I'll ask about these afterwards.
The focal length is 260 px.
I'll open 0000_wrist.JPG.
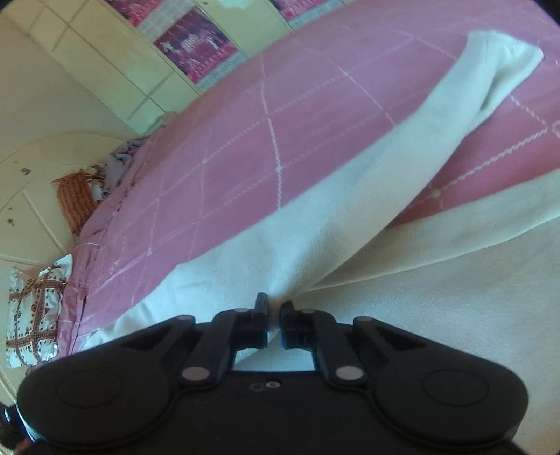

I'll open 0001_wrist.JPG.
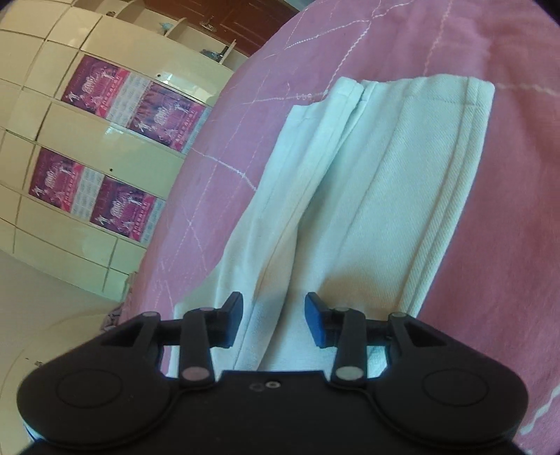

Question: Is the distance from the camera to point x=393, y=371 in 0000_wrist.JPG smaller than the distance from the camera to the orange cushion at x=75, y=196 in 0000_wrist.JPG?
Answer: yes

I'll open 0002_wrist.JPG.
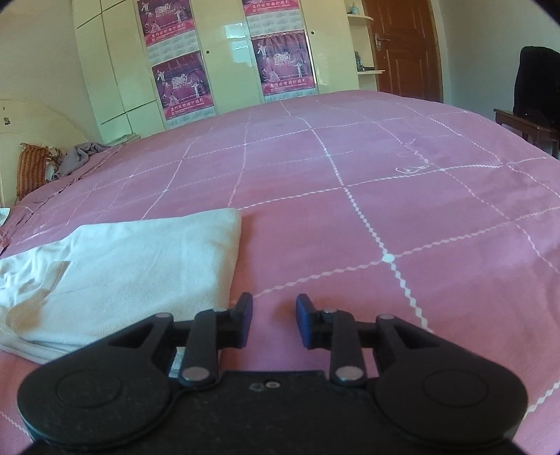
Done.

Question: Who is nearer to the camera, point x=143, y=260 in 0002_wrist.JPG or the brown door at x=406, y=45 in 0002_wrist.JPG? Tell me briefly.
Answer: Going with point x=143, y=260 in 0002_wrist.JPG.

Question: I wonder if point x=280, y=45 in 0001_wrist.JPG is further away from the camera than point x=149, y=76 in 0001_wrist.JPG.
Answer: no

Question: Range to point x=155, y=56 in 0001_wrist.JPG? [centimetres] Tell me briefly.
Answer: About 141.0 cm.

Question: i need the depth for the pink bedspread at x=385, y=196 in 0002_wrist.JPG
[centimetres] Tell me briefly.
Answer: Its depth is about 27.7 cm.

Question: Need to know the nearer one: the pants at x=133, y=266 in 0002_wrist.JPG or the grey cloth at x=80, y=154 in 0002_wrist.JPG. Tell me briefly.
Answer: the pants

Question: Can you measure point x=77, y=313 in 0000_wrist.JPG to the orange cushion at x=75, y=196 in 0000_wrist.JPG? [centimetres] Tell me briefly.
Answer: My estimate is 66.7 cm.

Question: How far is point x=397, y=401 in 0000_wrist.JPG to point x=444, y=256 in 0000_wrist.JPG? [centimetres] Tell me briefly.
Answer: 11.0 cm or so.

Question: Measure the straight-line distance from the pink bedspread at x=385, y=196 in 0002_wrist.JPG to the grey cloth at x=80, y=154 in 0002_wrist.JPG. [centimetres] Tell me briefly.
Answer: Close to 154.0 cm.

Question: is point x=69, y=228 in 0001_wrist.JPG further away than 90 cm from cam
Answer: yes

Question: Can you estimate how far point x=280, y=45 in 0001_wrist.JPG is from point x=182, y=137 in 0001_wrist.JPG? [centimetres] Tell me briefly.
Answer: About 149.1 cm apart.

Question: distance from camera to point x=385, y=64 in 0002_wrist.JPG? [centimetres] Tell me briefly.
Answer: Maybe 193.1 cm.

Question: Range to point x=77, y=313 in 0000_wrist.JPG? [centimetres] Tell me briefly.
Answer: Approximately 58.0 cm.

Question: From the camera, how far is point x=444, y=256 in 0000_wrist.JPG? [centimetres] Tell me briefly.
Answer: Around 12.4 cm.

